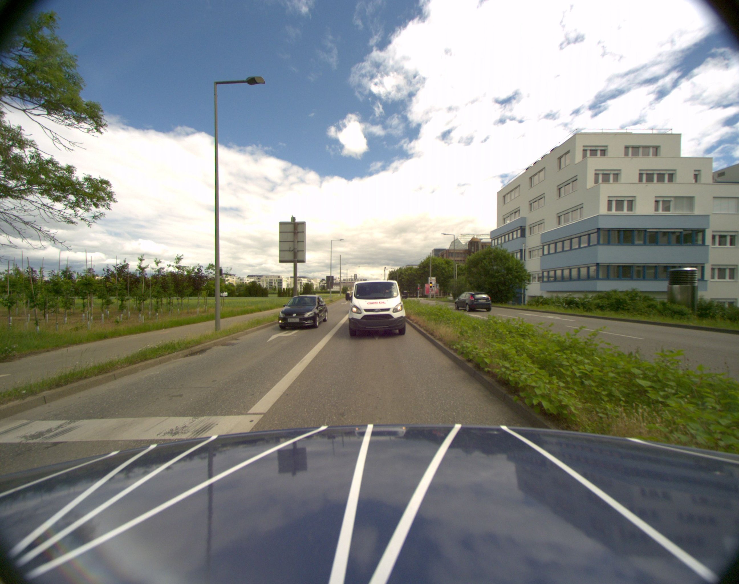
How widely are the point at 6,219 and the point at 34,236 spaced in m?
0.74

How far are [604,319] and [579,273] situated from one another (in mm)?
21447

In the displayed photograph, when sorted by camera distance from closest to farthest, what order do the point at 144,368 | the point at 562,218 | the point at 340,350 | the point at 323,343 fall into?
1. the point at 144,368
2. the point at 340,350
3. the point at 323,343
4. the point at 562,218

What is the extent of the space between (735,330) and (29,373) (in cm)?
2151

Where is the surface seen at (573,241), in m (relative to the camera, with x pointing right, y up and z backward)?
(24.05, 6.34, -30.83)

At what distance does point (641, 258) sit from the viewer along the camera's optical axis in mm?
27170

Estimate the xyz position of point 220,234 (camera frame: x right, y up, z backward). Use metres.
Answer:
(-6.19, 2.48, -10.65)

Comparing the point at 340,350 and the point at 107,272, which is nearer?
the point at 340,350

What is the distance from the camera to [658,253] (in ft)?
89.2

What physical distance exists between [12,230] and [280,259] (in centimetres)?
1390

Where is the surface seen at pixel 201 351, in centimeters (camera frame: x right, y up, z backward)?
(-473, -158, -724)

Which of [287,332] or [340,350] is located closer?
[340,350]

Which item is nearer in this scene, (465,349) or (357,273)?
(465,349)

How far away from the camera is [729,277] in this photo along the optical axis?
28.9 m

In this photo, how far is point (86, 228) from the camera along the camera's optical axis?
9.36 m

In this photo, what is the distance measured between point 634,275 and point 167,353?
128 ft

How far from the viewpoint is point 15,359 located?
8278 mm

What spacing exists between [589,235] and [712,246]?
13459 millimetres

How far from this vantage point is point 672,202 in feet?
92.5

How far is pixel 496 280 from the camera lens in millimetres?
24891

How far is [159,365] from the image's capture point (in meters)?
5.89

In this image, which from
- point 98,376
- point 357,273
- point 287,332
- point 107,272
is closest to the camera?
point 98,376

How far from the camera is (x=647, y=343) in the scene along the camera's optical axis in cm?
778
